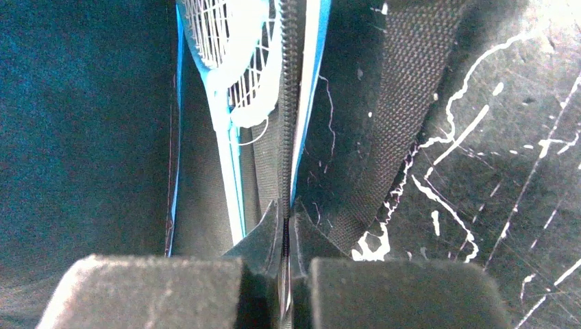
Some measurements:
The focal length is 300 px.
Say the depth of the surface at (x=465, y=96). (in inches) 4.1 inches
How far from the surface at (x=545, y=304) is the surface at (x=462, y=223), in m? 0.036 metres
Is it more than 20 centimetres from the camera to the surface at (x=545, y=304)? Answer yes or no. no
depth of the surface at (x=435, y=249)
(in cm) 12.8 centimetres
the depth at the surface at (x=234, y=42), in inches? 6.5 inches
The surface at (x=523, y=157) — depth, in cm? 9.6 centimetres
